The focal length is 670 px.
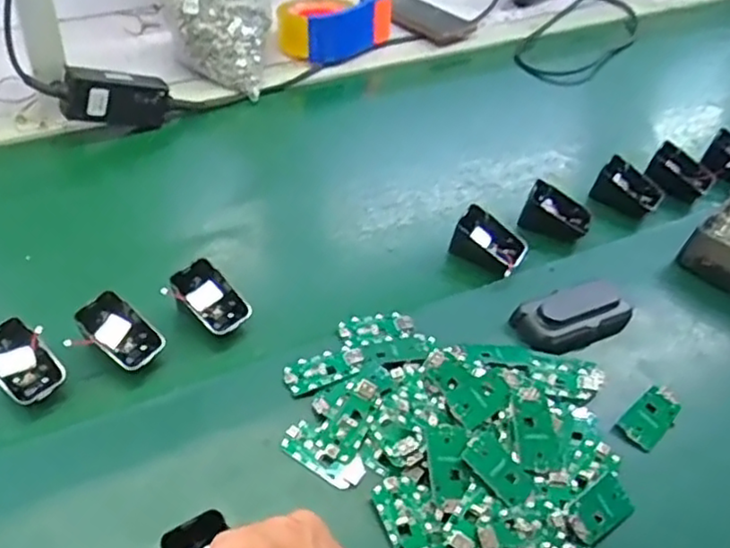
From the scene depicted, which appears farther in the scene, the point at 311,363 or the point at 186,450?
the point at 311,363

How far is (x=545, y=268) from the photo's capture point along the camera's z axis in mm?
690

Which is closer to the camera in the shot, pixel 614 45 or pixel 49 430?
pixel 49 430

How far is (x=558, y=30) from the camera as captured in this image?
3.747ft

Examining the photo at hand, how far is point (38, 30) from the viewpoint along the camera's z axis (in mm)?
680

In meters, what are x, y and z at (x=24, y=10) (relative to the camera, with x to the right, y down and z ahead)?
(-0.345, -0.266, 0.664)

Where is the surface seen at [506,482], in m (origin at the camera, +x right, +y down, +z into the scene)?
(0.101, 0.150, 0.485)

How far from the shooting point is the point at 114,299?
53.9cm

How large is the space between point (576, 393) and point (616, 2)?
2.865ft

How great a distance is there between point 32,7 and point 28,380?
395mm

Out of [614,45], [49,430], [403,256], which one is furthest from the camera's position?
[614,45]

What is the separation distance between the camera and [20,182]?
0.704 m

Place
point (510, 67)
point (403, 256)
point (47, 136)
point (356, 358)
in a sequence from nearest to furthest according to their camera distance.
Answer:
1. point (356, 358)
2. point (403, 256)
3. point (47, 136)
4. point (510, 67)

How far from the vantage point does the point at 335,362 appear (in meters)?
0.541

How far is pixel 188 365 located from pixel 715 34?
3.578 ft

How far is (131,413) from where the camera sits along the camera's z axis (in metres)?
0.500

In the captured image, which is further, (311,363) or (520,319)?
(520,319)

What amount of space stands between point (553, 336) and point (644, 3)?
833mm

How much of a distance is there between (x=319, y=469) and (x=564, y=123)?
0.747 m

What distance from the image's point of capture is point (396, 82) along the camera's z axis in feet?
3.179

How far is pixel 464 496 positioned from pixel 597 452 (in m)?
0.118

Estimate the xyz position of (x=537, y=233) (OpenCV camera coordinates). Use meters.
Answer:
(0.175, -0.039, 0.721)

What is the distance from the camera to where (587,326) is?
605mm
